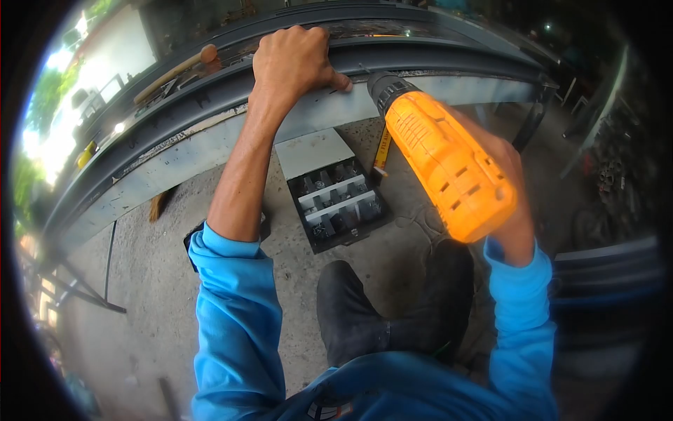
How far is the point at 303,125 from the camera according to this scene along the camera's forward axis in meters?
0.303

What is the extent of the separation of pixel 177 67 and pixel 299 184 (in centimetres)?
79.5

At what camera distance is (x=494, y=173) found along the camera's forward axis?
0.096m

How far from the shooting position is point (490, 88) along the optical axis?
340 mm

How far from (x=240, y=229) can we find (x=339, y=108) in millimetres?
219

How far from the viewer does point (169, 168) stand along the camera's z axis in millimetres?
251

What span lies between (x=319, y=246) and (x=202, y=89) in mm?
762

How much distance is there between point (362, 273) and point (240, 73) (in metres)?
0.849

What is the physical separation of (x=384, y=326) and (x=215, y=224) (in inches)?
18.26

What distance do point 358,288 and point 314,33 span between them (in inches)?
23.67

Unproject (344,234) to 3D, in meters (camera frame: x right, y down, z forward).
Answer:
(0.002, 0.116, 0.928)

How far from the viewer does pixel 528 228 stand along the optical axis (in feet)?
0.432

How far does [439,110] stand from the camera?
130 millimetres

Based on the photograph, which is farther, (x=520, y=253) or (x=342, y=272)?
(x=342, y=272)

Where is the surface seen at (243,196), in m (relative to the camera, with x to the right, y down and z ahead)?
(-0.104, -0.011, 0.205)

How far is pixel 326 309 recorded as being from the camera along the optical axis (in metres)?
0.553

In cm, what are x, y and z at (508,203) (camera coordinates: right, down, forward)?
(8.7, -0.2, 9.0)

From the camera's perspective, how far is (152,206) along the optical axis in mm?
1136

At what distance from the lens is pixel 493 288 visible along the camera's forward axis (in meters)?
0.217
